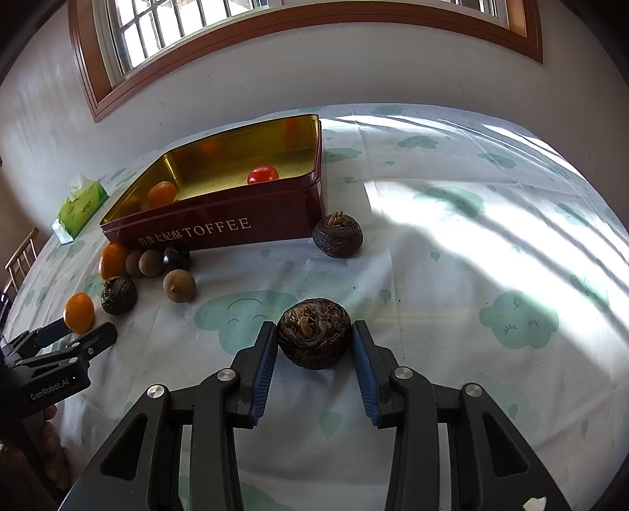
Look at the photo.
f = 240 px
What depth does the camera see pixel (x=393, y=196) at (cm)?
20.1
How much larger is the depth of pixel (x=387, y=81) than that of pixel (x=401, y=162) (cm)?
21.7
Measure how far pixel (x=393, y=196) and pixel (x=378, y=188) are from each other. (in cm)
1.8
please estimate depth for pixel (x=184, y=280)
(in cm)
15.0
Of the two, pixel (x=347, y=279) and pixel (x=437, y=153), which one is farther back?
pixel (x=437, y=153)
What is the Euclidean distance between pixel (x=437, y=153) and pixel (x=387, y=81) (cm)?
38.9
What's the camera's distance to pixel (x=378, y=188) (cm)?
21.2
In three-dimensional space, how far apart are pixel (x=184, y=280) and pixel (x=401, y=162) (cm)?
24.7
